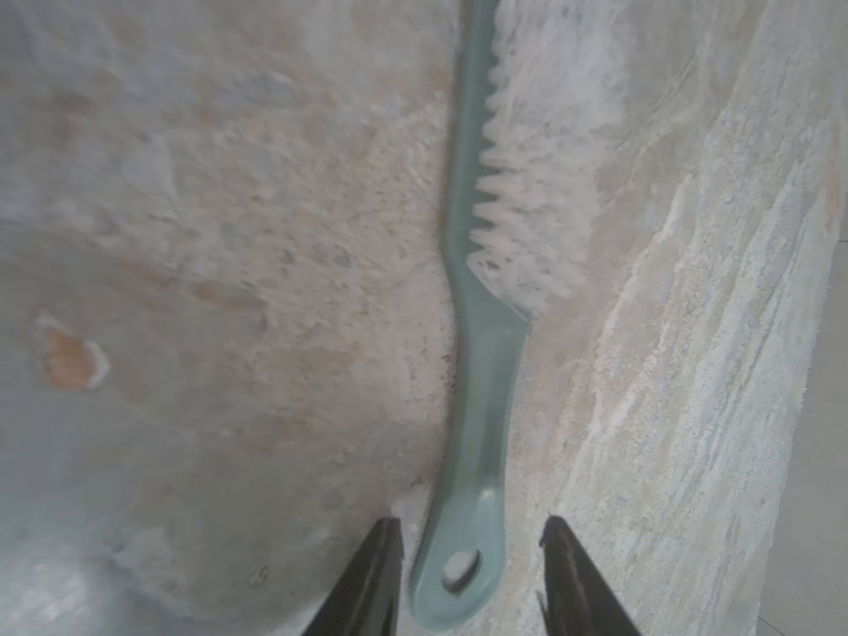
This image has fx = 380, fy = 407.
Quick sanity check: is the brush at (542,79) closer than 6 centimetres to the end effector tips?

no

